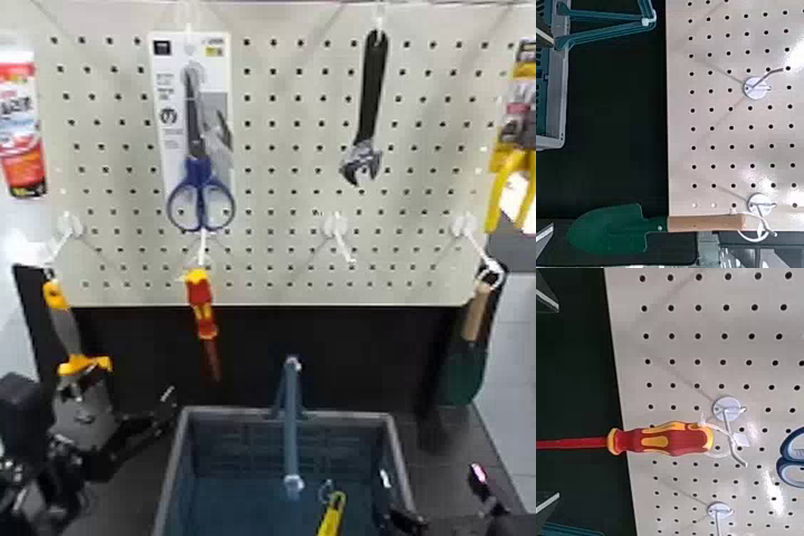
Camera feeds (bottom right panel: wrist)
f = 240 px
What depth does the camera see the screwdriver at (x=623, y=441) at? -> Somewhere near 9.1 in.
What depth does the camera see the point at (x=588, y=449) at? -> Somewhere near 14.6 in.
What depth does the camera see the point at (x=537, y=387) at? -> Somewhere near 13.2 in.
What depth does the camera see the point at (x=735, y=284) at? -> Somewhere near 9.5 in.
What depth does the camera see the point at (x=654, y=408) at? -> Somewhere near 12.1 in.
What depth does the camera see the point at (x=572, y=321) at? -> Somewhere near 11.4 in.
